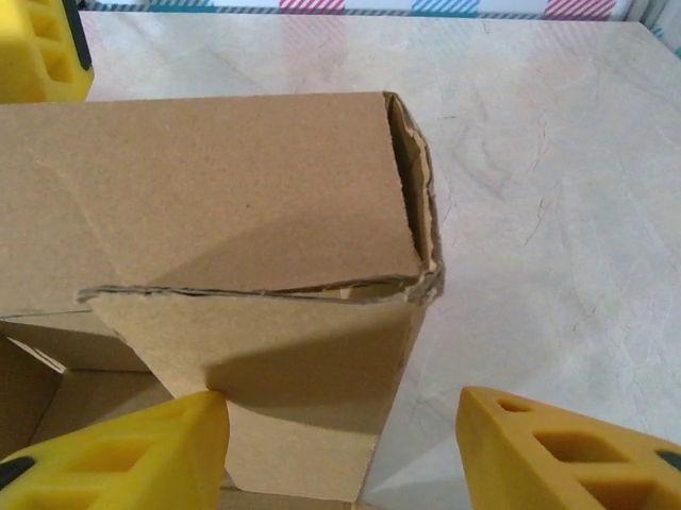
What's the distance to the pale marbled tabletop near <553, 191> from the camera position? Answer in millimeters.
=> Roughly 298 millimeters.
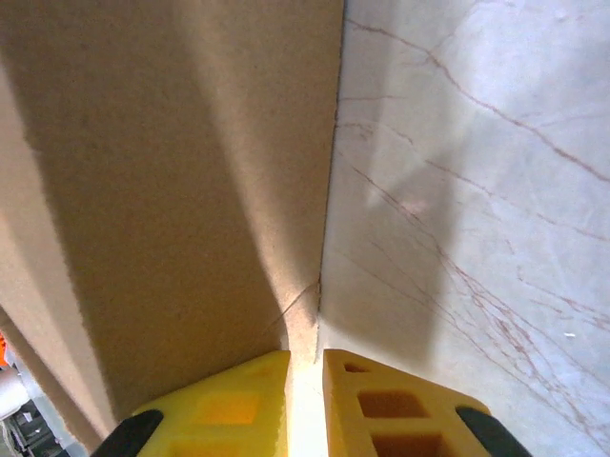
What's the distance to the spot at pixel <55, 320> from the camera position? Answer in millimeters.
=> Roughly 65 millimeters.
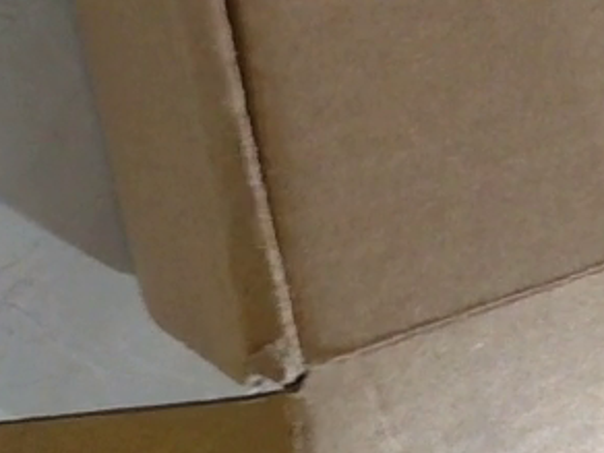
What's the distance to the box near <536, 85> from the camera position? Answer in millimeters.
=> Roughly 90 millimeters.
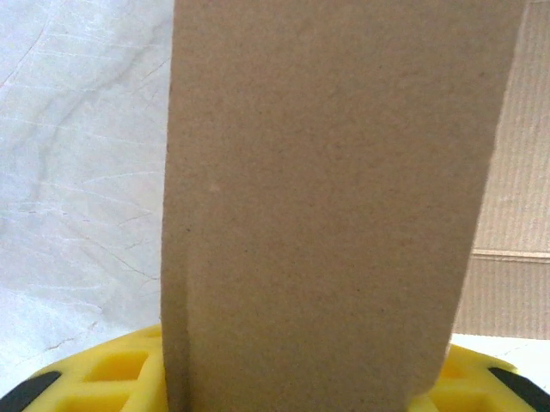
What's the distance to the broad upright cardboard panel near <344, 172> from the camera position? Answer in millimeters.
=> Roughly 49 millimeters.
